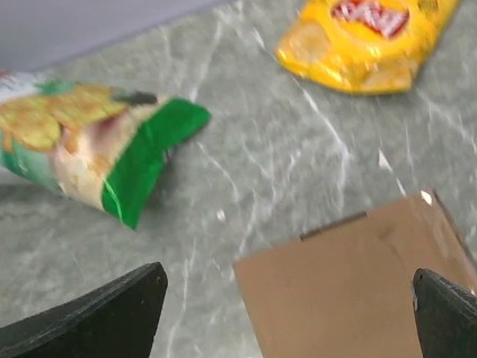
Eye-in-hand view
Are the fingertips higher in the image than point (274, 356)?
yes
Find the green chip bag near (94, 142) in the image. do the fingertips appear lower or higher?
lower
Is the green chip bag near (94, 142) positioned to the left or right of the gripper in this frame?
left
